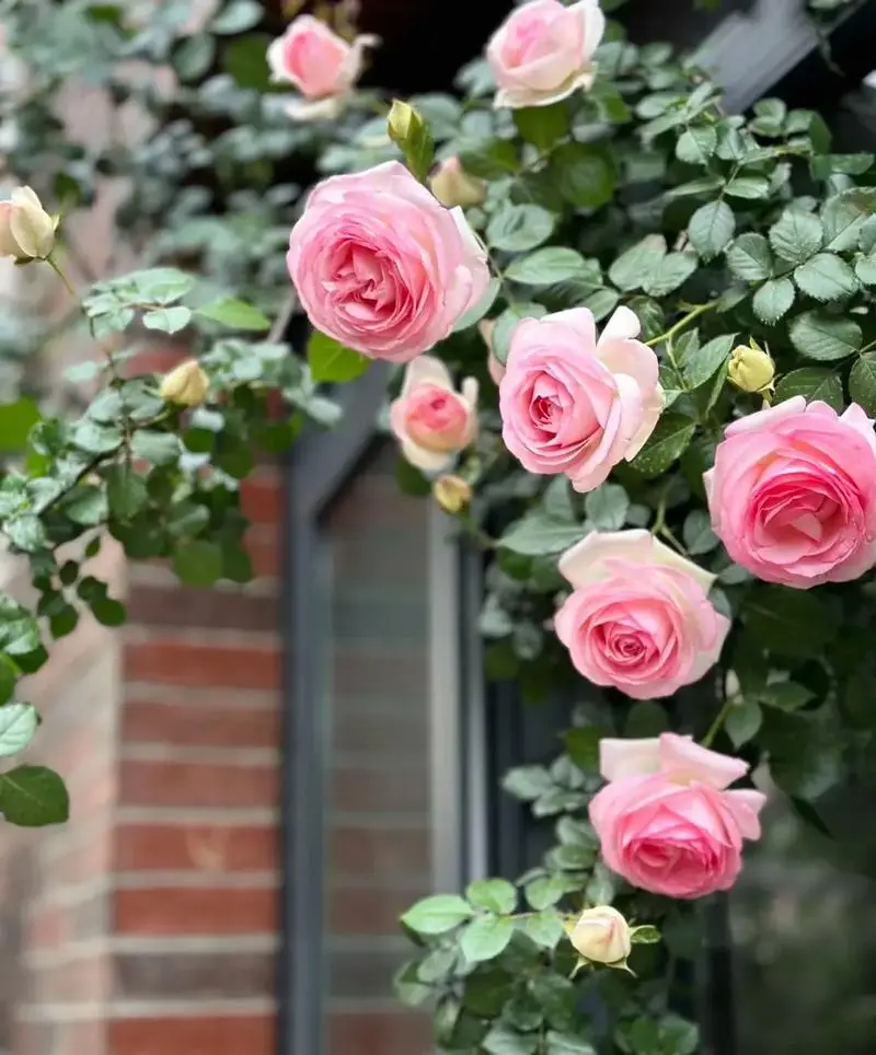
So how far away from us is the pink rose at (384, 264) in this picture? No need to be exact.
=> 1.00 m
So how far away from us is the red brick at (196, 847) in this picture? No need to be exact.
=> 1.75 m
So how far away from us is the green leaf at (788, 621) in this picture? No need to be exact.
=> 1.09 m
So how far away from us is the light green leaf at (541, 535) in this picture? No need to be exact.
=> 1.14 m
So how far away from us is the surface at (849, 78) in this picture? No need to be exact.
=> 1.19 m
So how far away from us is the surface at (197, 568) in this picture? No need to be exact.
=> 1.28 m
